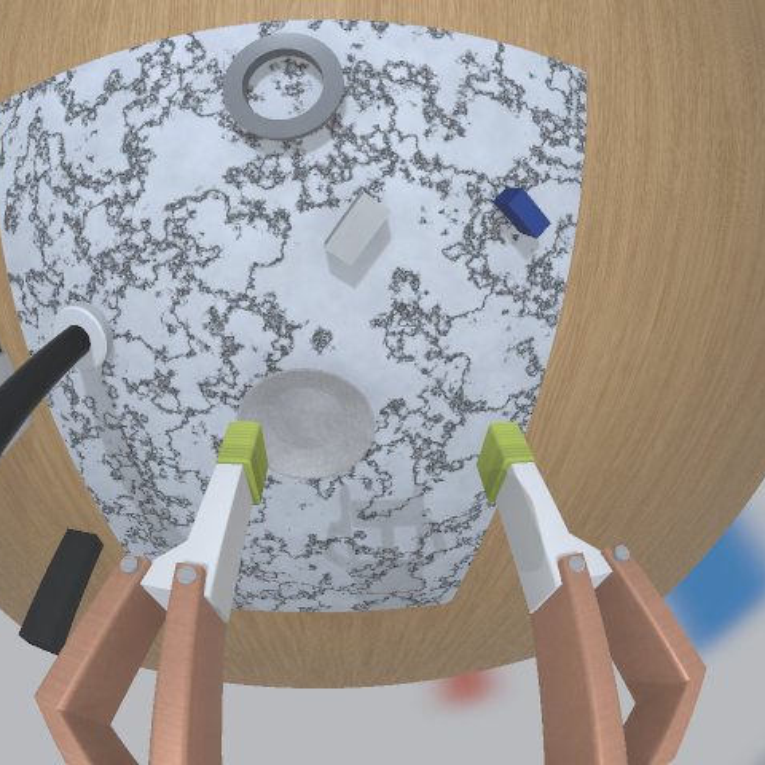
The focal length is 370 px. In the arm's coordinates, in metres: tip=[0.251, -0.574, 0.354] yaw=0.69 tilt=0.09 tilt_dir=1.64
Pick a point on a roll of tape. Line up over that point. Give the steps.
Roll of tape: pixel (273, 51)
Spot straight below the gripper: (342, 260)
Offset right in the image: about -0.067 m
Offset up in the image: about 0.220 m
Image right, in the arm's axes = (cos(yaw), sin(yaw)) = (cos(0.69), sin(0.69)) = (0.771, 0.637)
Image up, in the arm's axes = (-sin(yaw), cos(yaw)) = (-0.637, 0.771)
Move = offset right * image right + offset up * image up = -0.067 * (0.771, 0.637) + 0.220 * (-0.637, 0.771) = (-0.192, 0.127) m
Goal = tip + move = (0.251, -0.574) + (-0.192, 0.127) = (0.059, -0.447) m
Distance to move = sqrt((-0.192)^2 + 0.127^2) = 0.230 m
Lined up before the move (within 0.02 m)? 0.230 >= 0.02, so no
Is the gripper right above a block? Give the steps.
Block: pixel (356, 228)
Spot straight below the gripper: (342, 260)
Offset right in the image: about 0.010 m
Offset up in the image: about 0.039 m
Image right, in the arm's axes = (cos(yaw), sin(yaw)) = (cos(0.69), sin(0.69)) = (0.771, 0.637)
Image up, in the arm's axes = (-sin(yaw), cos(yaw)) = (-0.637, 0.771)
Move = offset right * image right + offset up * image up = 0.010 * (0.771, 0.637) + 0.039 * (-0.637, 0.771) = (-0.017, 0.036) m
Goal = tip + move = (0.251, -0.574) + (-0.017, 0.036) = (0.234, -0.538) m
Distance to move = sqrt((-0.017)^2 + 0.036^2) = 0.040 m
Lined up (within 0.02 m)? 0.040 >= 0.02, so no
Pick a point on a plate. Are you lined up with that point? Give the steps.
Plate: pixel (309, 421)
Spot straight below the gripper: (342, 260)
Offset right in the image: about -0.040 m
Offset up in the image: about -0.202 m
Image right, in the arm's axes = (cos(yaw), sin(yaw)) = (cos(0.69), sin(0.69)) = (0.771, 0.637)
Image up, in the arm's axes = (-sin(yaw), cos(yaw)) = (-0.637, 0.771)
Move = offset right * image right + offset up * image up = -0.040 * (0.771, 0.637) + (-0.202) * (-0.637, 0.771) = (0.098, -0.181) m
Goal = tip + move = (0.251, -0.574) + (0.098, -0.181) = (0.349, -0.755) m
Distance to move = sqrt(0.098^2 + (-0.181)^2) = 0.206 m
Lined up (within 0.02 m)? 0.206 >= 0.02, so no
